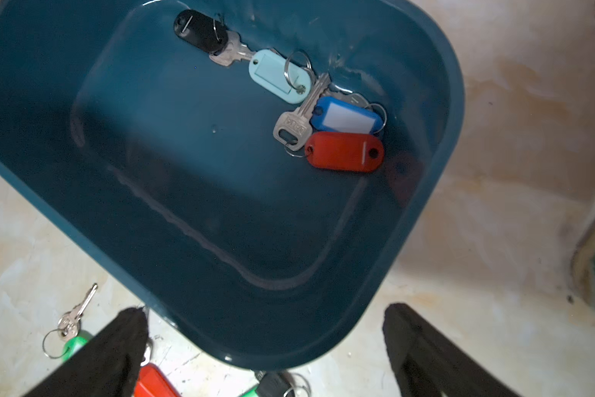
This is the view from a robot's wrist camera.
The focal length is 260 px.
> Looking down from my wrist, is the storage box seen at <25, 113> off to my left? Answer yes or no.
Yes.
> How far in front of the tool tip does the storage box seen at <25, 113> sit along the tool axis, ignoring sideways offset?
11.1 centimetres.
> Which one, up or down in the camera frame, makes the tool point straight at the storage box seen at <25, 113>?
Up.
